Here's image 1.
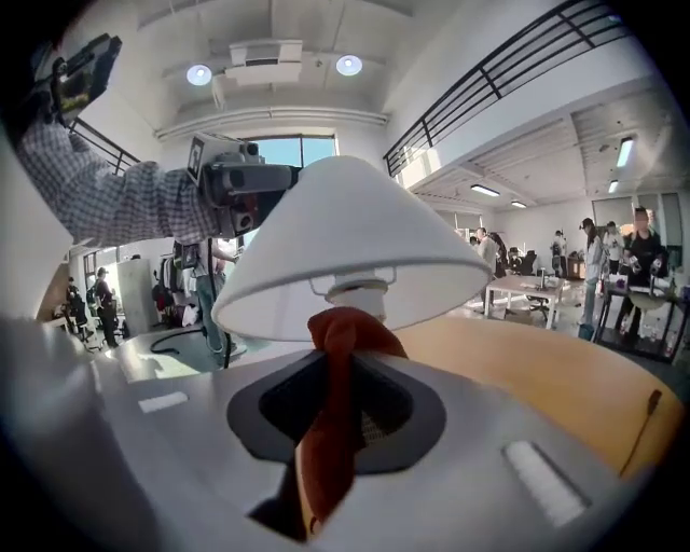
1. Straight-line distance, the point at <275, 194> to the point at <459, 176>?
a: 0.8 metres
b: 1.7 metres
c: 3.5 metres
c: 3.5 metres
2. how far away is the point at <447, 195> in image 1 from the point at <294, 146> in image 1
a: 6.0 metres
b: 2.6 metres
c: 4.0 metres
c: 4.0 metres
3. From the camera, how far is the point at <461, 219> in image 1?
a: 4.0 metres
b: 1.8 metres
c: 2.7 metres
a: 4.0 metres
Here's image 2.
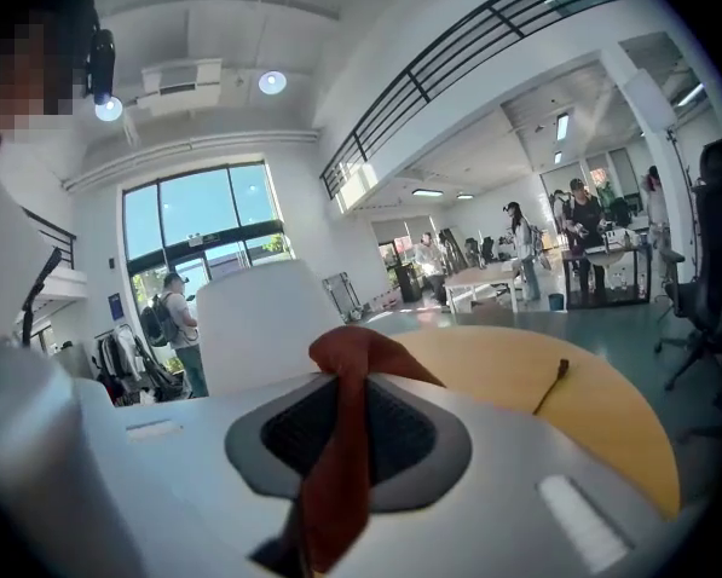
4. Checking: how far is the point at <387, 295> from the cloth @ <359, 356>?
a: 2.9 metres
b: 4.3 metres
b: 4.3 metres
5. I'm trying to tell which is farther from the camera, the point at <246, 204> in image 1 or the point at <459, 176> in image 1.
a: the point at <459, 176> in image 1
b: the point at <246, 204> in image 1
a: the point at <459, 176> in image 1
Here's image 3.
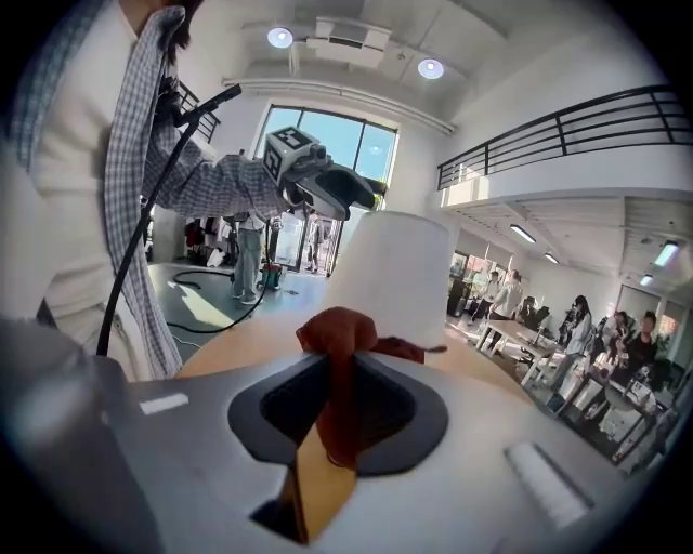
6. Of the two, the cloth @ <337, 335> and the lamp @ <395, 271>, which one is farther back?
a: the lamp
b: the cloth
a: the lamp
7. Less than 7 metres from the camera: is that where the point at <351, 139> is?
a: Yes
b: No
a: Yes
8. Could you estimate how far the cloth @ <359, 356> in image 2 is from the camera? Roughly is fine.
0.1 metres
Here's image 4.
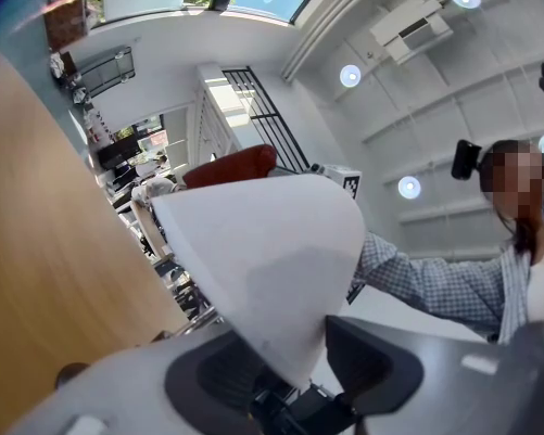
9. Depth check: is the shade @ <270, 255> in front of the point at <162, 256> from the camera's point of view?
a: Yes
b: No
a: Yes
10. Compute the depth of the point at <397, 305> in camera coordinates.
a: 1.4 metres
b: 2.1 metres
b: 2.1 metres
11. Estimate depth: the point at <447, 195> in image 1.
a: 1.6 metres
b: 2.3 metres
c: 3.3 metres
c: 3.3 metres
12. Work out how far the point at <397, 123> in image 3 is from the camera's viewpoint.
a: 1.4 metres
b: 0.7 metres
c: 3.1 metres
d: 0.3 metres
c: 3.1 metres
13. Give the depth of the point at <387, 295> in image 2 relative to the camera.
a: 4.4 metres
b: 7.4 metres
a: 4.4 metres
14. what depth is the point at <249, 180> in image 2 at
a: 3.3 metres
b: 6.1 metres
a: 3.3 metres
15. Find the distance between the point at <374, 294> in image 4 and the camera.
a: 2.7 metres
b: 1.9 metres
a: 2.7 metres
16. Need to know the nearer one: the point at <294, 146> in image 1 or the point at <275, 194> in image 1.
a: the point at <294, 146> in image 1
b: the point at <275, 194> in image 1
b: the point at <275, 194> in image 1
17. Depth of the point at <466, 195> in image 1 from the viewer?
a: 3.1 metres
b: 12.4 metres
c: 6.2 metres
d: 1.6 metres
a: 3.1 metres
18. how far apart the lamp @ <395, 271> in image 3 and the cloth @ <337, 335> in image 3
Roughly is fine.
0.1 metres
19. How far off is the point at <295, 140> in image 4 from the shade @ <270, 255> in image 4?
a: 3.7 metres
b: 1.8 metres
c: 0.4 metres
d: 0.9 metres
a: 3.7 metres
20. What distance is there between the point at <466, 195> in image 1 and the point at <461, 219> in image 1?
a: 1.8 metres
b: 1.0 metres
b: 1.0 metres
